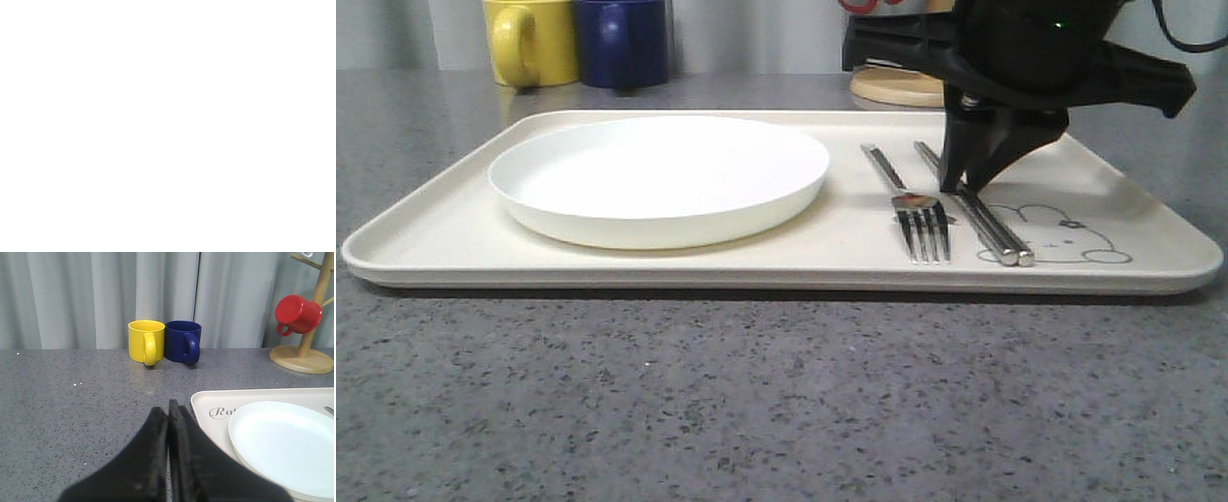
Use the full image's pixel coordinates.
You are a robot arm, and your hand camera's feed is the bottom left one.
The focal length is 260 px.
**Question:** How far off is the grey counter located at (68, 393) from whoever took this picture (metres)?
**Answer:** Looks like 0.48 m.

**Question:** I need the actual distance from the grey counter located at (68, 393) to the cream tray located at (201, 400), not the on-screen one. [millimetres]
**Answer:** Looks like 247 mm.

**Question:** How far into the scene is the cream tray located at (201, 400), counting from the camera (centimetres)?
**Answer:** It's 47 cm away.

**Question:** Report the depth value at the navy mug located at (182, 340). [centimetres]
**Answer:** It's roughly 59 cm from the lens.

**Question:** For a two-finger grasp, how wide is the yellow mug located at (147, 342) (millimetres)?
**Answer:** Close to 82 mm.

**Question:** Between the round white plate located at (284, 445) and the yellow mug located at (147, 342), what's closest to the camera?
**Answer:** The round white plate is nearer.

